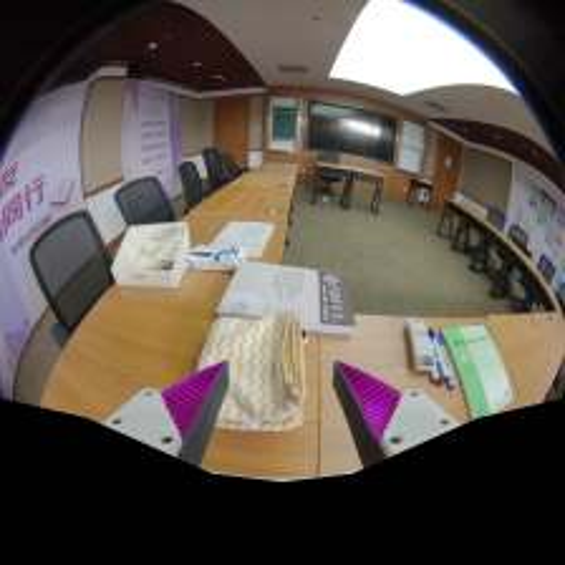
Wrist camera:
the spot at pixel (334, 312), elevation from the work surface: 0.026 metres
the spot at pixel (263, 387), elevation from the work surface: 0.067 metres
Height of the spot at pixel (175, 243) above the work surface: 0.080 metres
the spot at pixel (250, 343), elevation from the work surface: 0.068 metres
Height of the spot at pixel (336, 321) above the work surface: 0.027 metres
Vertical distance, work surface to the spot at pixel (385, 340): 0.000 metres
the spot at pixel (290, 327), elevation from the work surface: 0.078 metres
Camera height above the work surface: 0.339 metres
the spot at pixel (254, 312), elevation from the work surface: 0.025 metres
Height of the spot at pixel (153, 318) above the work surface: 0.000 metres
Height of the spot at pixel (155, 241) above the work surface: 0.088 metres
